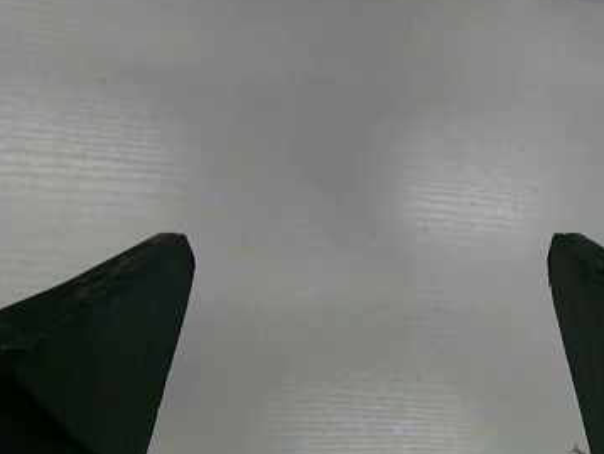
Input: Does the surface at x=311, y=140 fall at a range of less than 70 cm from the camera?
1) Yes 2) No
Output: 1
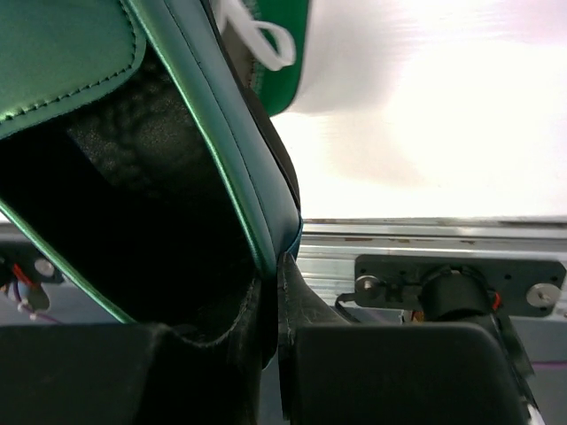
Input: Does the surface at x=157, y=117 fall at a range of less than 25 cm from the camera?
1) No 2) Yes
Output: 2
